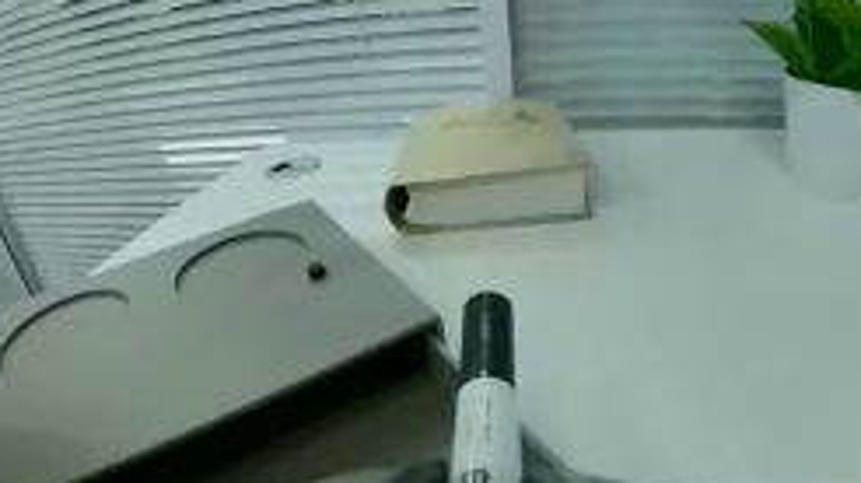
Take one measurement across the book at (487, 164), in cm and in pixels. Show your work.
Actual size ≈ 14.6 cm
Opposite edges: (393, 172), (582, 157)
Size in the image = √((582 − 393)² + (172 − 157)²) = 190 px
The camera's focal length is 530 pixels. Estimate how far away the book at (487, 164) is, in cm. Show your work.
Distance from the camera = focal length × actual size / size in the image = 530 × 14.6 / 190 = 40.7 cm
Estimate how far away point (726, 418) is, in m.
0.225
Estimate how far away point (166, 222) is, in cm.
46.6
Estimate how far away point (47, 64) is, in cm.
67.1
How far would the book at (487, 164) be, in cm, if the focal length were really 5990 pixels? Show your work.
Distance from the camera = focal length × actual size / size in the image = 5990 × 14.6 / 190 = 460.3 cm
